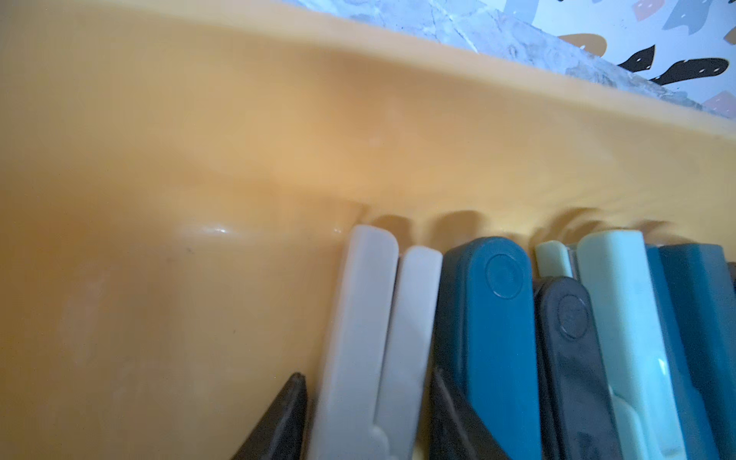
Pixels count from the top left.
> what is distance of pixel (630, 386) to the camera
9.8 cm
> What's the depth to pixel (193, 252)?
9.1 cm
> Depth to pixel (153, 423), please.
8.0 cm
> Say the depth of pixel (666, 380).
9.9 cm
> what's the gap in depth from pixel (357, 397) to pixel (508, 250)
2.2 cm
